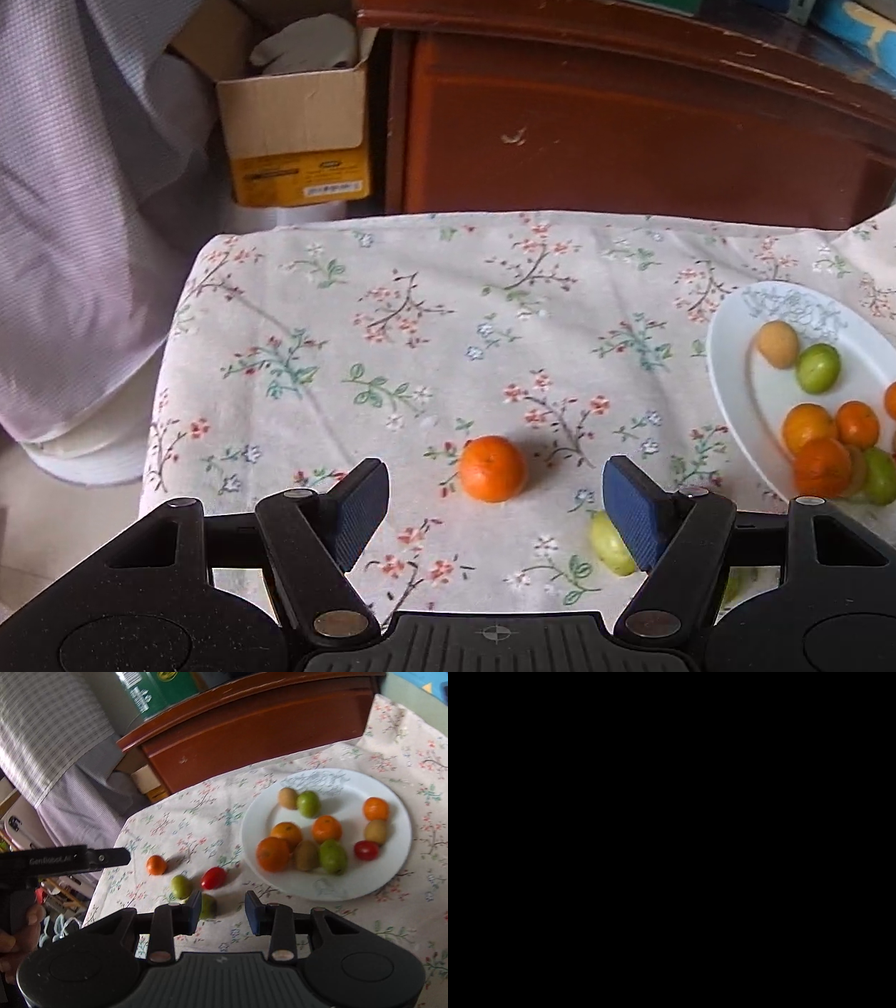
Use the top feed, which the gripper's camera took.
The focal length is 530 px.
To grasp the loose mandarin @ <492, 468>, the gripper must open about 1.2in.
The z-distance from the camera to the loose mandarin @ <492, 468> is 8.7in.
